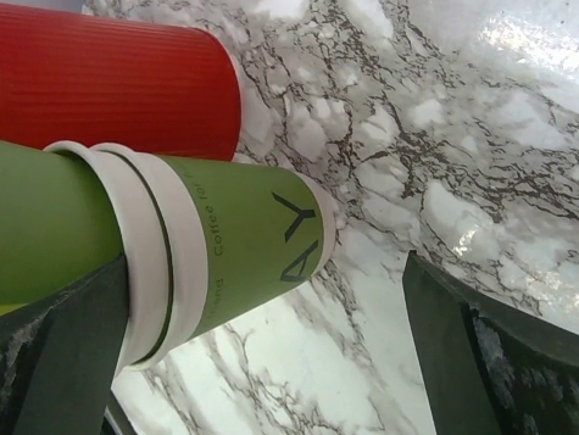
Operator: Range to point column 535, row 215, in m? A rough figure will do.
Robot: 0.18 metres
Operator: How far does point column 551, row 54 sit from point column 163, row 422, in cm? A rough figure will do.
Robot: 40 centimetres
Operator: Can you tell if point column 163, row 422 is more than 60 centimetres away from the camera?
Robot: nope
